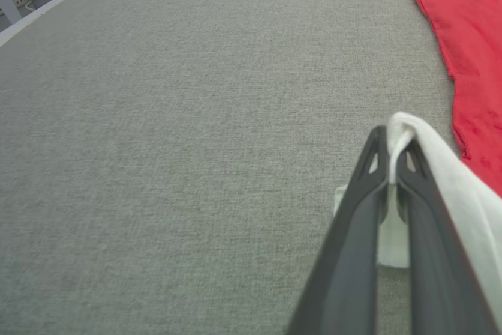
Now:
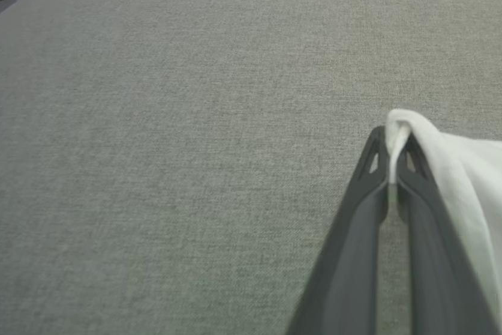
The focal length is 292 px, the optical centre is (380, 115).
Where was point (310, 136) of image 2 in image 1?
[313, 144]
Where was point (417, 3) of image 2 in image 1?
[402, 23]
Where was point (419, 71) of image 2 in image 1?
[405, 84]
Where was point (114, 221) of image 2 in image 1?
[147, 223]
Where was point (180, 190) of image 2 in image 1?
[203, 194]
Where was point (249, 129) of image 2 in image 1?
[260, 140]
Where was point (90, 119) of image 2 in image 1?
[115, 135]
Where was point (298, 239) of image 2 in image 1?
[307, 231]
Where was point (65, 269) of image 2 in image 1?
[105, 265]
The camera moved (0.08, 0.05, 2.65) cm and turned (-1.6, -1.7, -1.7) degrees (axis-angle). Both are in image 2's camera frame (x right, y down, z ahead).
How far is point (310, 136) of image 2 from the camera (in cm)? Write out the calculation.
In image 1: (313, 144)
Lens distortion: small
With the camera's turn undone = (313, 144) rotated by (1.6, 1.7, 1.7) degrees = (322, 134)
Shift in x = 322 − 310 = 12 px
Pixels from centre = 322 − 380 = -58 px
Depth = (focal length × move right − pixels from centre × move ahead) / shift = (292 × 0.08 − (-58) × 2.65) / 12 = (23.36 − (-153.7)) / 12 = 177.06 / 12 = 14.8 cm
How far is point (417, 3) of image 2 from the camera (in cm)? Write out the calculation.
In image 1: (402, 23)
Lens distortion: small
With the camera's turn undone = (402, 23) rotated by (1.6, 1.7, 1.7) degrees = (414, 15)
Shift in y = 15 − 3 = 12 px
Pixels from centre = 15 − 115 = -100 px
Depth = (focal length × move down − pixels from centre × move ahead) / shift = (292 × 0.05 − (-100) × 2.65) / 12 = (14.6 − (-265)) / 12 = 279.6 / 12 = 23.3 cm
